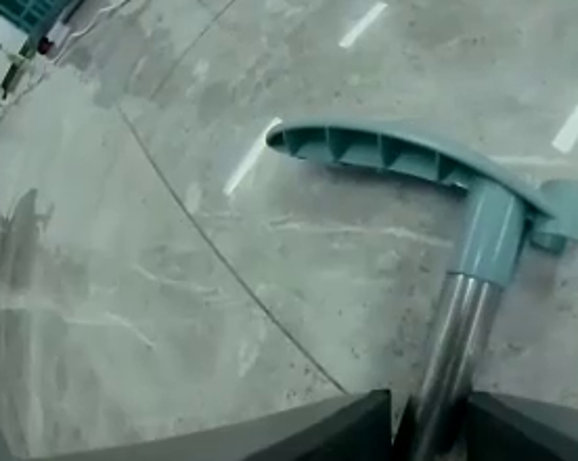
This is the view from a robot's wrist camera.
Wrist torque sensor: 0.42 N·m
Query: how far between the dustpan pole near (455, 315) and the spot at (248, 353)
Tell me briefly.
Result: The distance from the dustpan pole near (455, 315) to the spot at (248, 353) is 9.7 cm.
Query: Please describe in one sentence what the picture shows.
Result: A gripper holds a shiny metal pole with a curved teal plastic piece at its end, above a grey, scuffed floor.
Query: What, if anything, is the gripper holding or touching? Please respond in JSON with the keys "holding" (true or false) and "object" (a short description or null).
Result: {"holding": true, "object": "metal pole with a teal plastic end piece"}
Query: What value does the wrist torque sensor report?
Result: The wrist torque sensor reports 0.42 N·m.
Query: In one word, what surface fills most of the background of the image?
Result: Floor
